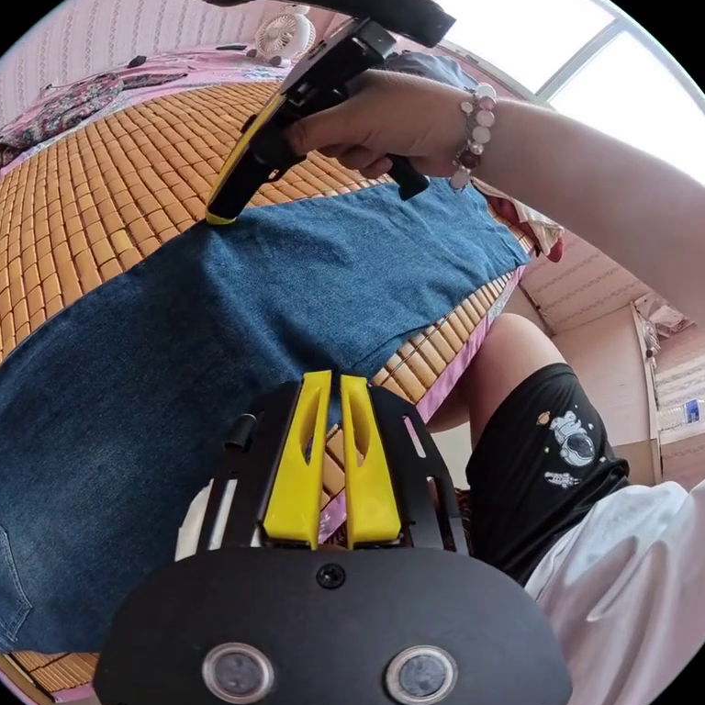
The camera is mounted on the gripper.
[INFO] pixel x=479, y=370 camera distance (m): 0.36
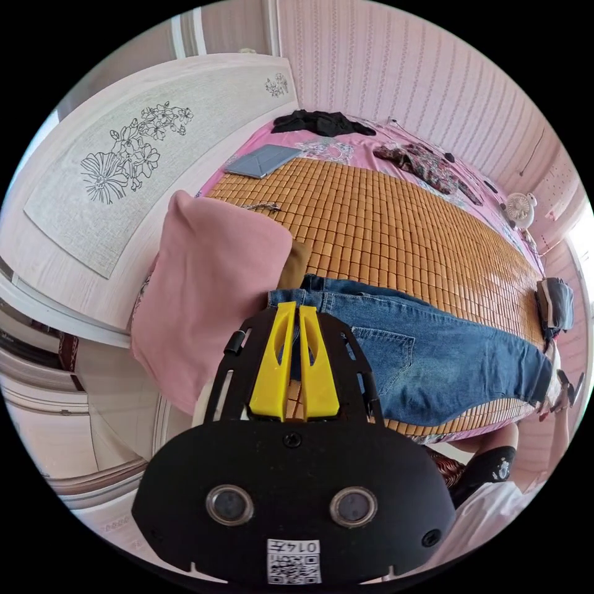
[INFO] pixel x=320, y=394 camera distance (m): 0.07
